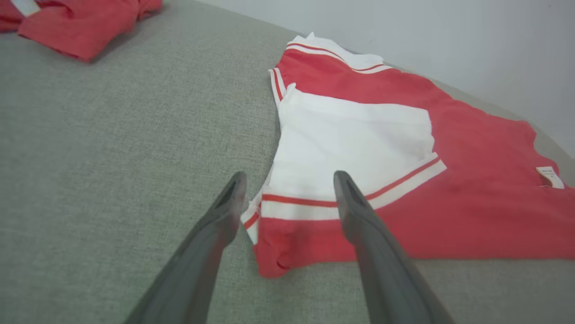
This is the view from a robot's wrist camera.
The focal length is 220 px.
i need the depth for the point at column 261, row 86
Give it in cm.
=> 21.3
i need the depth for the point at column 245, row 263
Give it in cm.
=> 12.4
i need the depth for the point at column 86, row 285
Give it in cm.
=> 10.1
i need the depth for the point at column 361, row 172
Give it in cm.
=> 17.0
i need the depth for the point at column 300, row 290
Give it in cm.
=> 12.4
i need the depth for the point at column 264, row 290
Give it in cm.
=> 12.0
